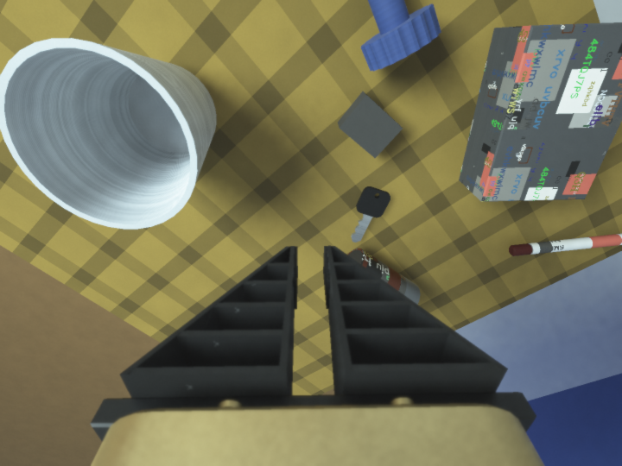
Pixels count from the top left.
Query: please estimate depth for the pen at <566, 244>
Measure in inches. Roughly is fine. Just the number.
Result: 10
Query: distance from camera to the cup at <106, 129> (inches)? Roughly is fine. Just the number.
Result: 7
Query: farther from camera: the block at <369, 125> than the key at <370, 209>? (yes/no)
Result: no
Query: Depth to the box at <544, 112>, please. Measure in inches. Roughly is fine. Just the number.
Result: 7
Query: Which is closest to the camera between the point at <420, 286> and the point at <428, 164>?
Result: point at <428, 164>
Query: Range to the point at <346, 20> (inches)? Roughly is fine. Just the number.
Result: 7
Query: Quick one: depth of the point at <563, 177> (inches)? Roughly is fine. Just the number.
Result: 7
